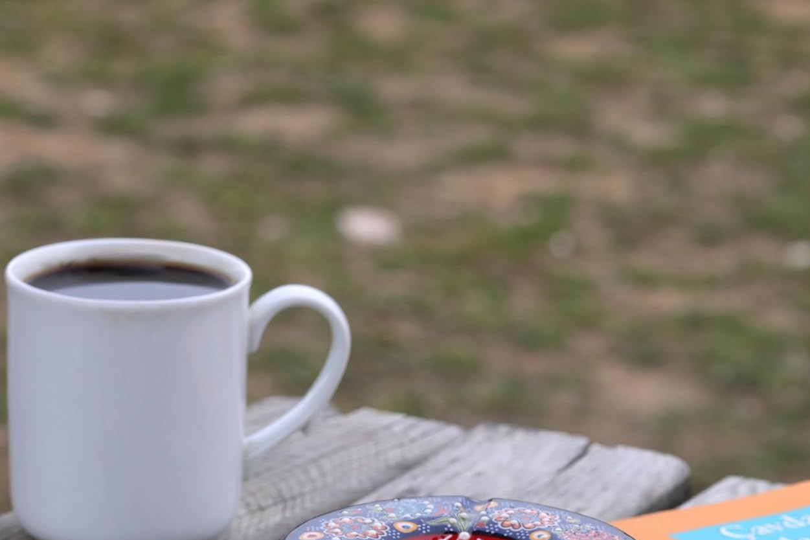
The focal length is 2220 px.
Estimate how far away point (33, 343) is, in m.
0.740
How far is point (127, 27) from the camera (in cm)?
251.0
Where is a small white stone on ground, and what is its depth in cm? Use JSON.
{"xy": [368, 225], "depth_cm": 198.8}
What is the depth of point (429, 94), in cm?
237.1
